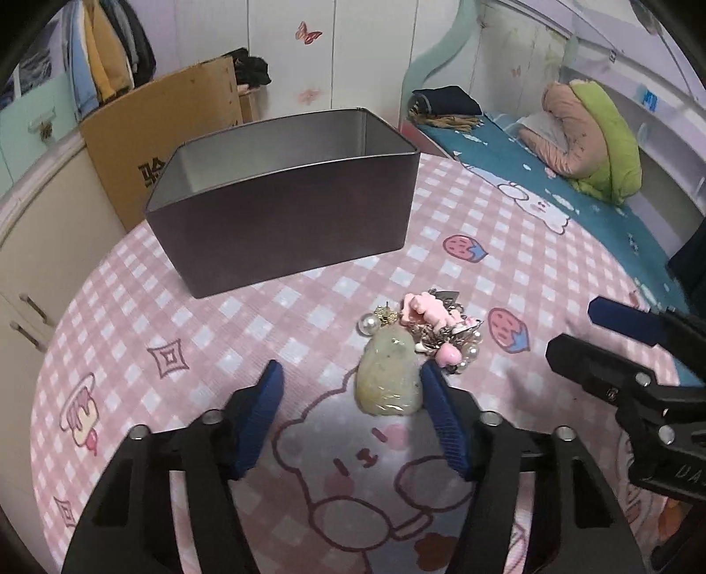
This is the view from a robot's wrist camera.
Report the point-to-point distance between the pink checked tablecloth near (221, 336) and the point at (407, 328). (Unit: centimetres) Return JSON.
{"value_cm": 10.1}
Checking: how far is the dark metal box near (283, 208) from my camera right now (centimetres)? Return JSON.
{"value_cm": 12.4}
nearer the camera? the cardboard carton near (163, 128) or the pink checked tablecloth near (221, 336)
Return JSON.
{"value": "pink checked tablecloth"}
is the point at (359, 485) closer than 5 centimetres to the camera
Return JSON.
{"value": false}
The pale green jade pendant near (387, 380) vs the point at (407, 328), which is nearer the lens? Return JSON.
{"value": "pale green jade pendant near (387, 380)"}
